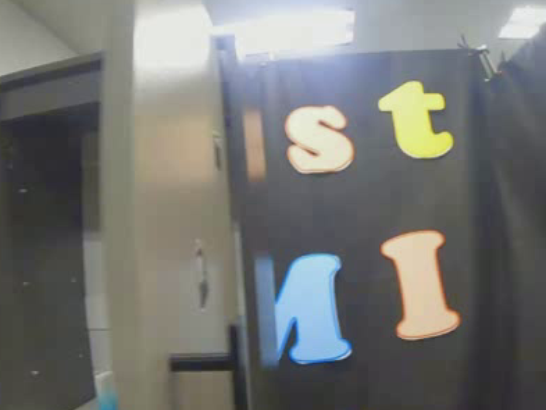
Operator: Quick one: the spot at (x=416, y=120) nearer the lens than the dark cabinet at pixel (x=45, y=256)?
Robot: No
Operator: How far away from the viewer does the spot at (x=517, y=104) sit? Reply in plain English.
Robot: In camera coordinates, the spot at (x=517, y=104) has a depth of 95.3 centimeters.
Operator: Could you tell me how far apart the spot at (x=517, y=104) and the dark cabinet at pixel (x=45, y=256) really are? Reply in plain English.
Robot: As the crow flies, the spot at (x=517, y=104) to the dark cabinet at pixel (x=45, y=256) is 106.4 centimeters.
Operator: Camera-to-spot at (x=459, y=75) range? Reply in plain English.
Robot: The depth of the spot at (x=459, y=75) is 114.5 centimeters.
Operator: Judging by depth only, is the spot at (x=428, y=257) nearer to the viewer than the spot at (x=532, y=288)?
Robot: No
